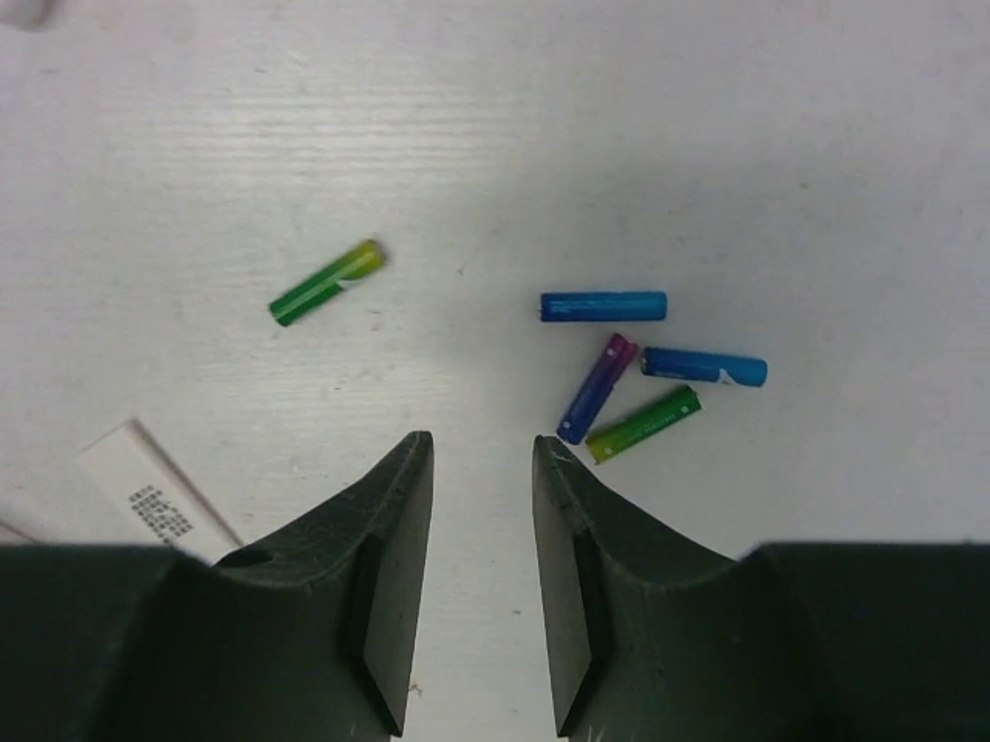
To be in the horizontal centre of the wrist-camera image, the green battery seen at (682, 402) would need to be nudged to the left.
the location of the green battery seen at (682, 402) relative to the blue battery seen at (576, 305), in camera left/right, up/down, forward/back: 39 millimetres to the right, 34 millimetres down and 10 millimetres forward
